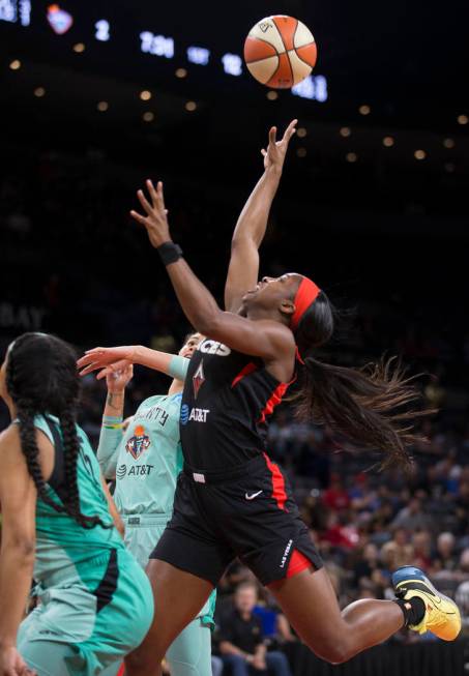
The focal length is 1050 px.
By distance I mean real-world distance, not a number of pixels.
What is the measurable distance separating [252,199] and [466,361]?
20.2 metres

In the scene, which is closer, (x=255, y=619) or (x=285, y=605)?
(x=285, y=605)

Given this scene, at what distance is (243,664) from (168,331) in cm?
1218

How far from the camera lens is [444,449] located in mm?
19625

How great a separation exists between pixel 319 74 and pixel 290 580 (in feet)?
61.7

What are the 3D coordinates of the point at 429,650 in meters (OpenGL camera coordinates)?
(2.08, -3.34, -11.17)

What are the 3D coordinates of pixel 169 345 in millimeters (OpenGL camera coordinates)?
(-1245, -138, -19984)

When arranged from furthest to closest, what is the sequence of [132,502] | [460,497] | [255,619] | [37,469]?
[460,497] → [255,619] → [132,502] → [37,469]

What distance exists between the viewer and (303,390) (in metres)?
5.75

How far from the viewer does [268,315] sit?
5.13 meters

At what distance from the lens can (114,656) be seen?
4.06m

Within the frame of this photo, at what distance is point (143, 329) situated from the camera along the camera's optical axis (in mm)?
21844

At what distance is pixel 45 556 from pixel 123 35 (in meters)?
17.8

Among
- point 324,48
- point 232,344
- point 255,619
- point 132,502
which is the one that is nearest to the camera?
point 232,344

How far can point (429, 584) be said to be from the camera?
593 centimetres

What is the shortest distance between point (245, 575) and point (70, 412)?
22.2 ft

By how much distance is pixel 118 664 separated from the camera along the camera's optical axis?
198 inches

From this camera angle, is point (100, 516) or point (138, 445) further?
point (138, 445)

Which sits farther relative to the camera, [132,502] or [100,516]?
[132,502]

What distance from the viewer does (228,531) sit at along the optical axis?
503cm

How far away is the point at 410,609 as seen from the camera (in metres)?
5.67

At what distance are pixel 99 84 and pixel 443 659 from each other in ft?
56.8

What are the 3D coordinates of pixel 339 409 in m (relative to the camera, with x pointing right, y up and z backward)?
(0.57, -0.39, -5.74)
